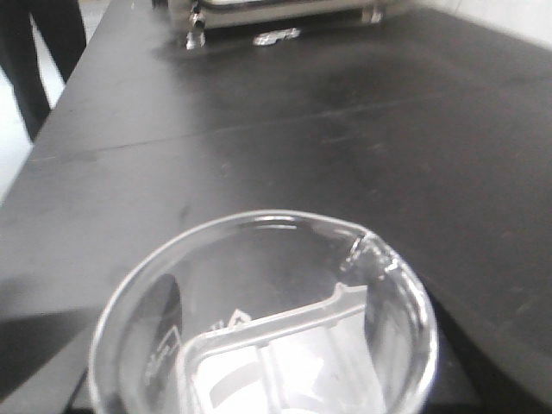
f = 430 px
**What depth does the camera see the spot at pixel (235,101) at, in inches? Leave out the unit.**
23.0

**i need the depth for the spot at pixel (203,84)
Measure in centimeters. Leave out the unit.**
64.5

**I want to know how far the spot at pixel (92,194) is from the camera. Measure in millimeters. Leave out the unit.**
406

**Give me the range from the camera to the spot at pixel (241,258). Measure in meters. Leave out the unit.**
0.107

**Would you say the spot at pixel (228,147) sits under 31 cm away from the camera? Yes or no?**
no

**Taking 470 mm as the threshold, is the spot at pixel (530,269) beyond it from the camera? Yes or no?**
no

